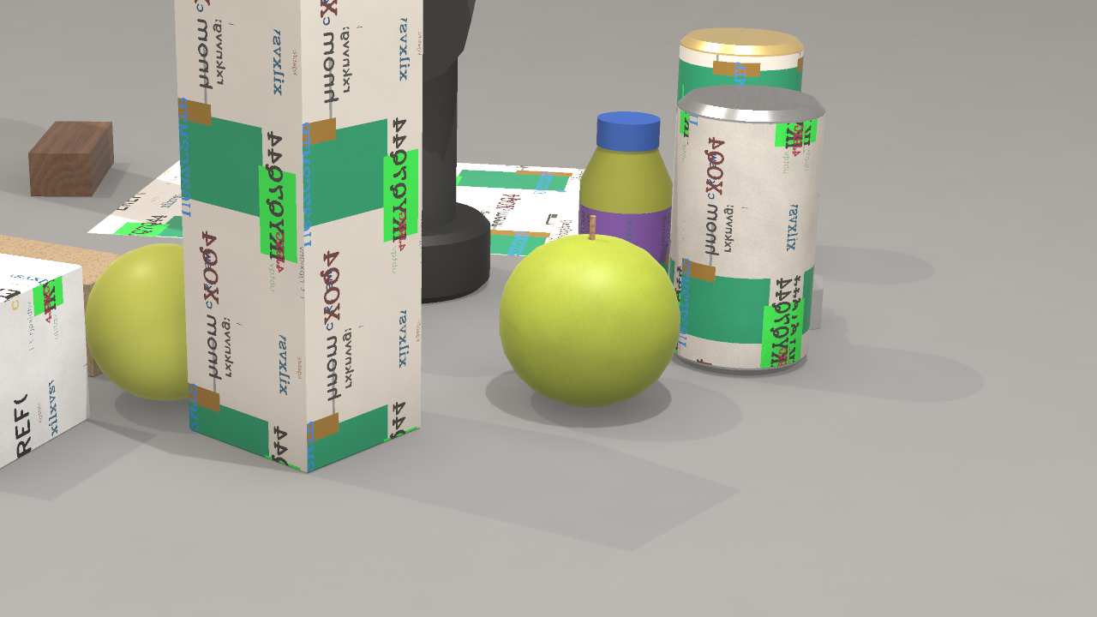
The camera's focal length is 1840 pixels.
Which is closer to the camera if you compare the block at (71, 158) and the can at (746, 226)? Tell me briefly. The can, I think.
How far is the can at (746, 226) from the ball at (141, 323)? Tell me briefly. ~26.3 cm
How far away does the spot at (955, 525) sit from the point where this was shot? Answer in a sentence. The camera is 68.4 cm from the spot at (955, 525).
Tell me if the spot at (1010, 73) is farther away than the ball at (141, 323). yes
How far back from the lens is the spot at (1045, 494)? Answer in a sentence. It's 71.4 cm away.
